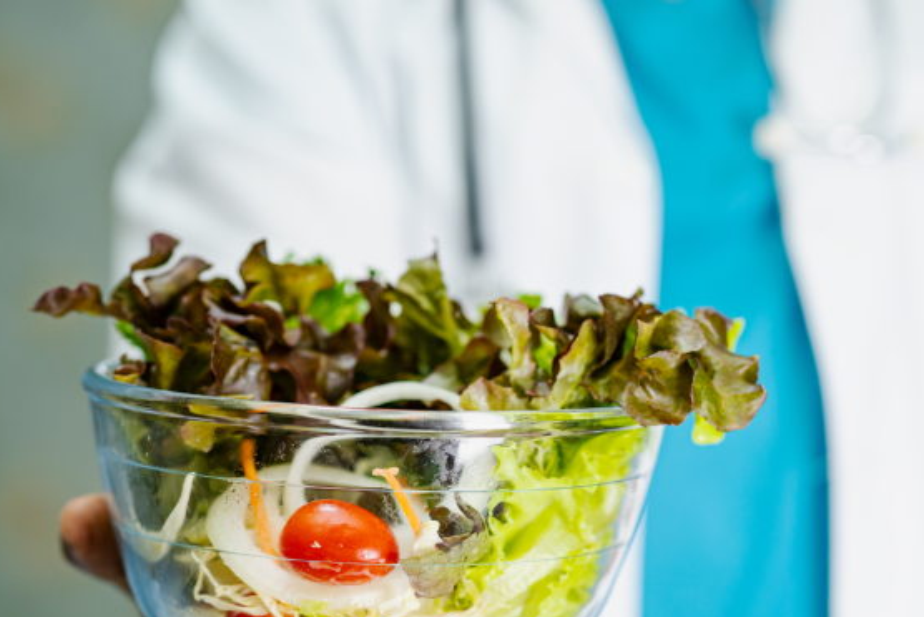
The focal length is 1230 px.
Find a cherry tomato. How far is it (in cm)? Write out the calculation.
Pixel: (338, 542)
Endpoints: (281, 533), (396, 554)
Apparent size = √((396 - 281)² + (554 - 533)²) = 117 px
Physical size ≈ 2.9 cm
Distance = focal length × physical size / apparent size = 1230 × 2.9 / 117 = 30.5 cm
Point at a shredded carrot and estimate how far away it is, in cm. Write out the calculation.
Pixel: (256, 498)
Endpoints: (245, 439), (270, 554)
Apparent size = √((270 - 245)² + (554 - 439)²) = 118 px
Physical size ≈ 3.0 cm
Distance = focal length × physical size / apparent size = 1230 × 3.0 / 118 = 31.3 cm
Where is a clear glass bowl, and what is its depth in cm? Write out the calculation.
Pixel: (378, 614)
Endpoints: (113, 519), (622, 559)
Apparent size = √((622 - 113)² + (559 - 519)²) = 511 px
Physical size ≈ 13.6 cm
Distance = focal length × physical size / apparent size = 1230 × 13.6 / 511 = 32.7 cm
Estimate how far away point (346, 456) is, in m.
0.311
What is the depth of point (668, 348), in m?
0.332
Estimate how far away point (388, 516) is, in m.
0.315
